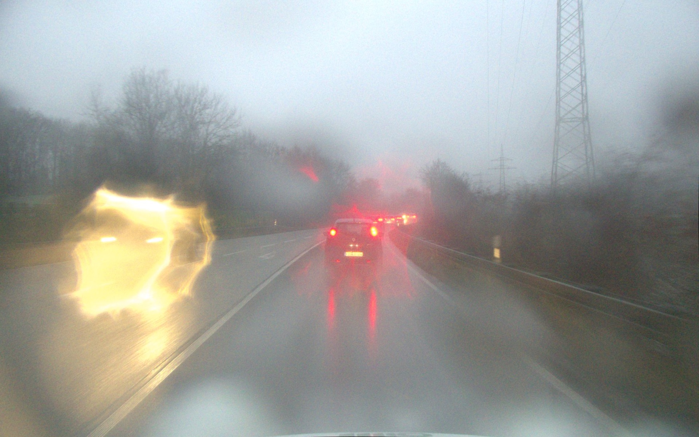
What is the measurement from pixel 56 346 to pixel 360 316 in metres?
9.32

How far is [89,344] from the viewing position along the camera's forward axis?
277 inches

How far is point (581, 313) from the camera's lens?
28.0 ft

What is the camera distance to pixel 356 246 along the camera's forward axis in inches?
609

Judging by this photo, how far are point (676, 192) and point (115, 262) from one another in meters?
15.0

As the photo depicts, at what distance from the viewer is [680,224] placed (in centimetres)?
1105

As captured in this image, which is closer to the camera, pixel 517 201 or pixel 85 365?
pixel 85 365

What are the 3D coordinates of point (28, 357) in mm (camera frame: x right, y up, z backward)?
(-3536, -1463, -6353)

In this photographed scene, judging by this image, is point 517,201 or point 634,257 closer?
point 634,257

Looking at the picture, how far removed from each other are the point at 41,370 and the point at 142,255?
1260 centimetres

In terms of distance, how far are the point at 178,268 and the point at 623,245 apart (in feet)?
41.3

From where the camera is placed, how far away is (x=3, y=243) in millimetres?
17327

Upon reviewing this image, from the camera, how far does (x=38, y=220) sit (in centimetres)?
1920

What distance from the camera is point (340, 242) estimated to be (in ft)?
50.8

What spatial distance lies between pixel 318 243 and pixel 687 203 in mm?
8533

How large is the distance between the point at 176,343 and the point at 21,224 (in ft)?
46.4

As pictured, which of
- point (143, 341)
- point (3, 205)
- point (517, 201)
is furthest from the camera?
point (517, 201)

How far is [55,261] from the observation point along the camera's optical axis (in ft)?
60.5

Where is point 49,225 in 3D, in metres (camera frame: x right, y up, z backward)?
(-10.40, -0.33, -19.99)

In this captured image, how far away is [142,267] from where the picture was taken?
17.9 m

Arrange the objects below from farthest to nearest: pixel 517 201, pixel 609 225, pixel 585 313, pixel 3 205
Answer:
pixel 517 201 > pixel 3 205 > pixel 609 225 > pixel 585 313

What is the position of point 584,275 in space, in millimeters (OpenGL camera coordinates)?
(5639, -1411, -14457)

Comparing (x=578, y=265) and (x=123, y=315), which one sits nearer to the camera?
(x=123, y=315)
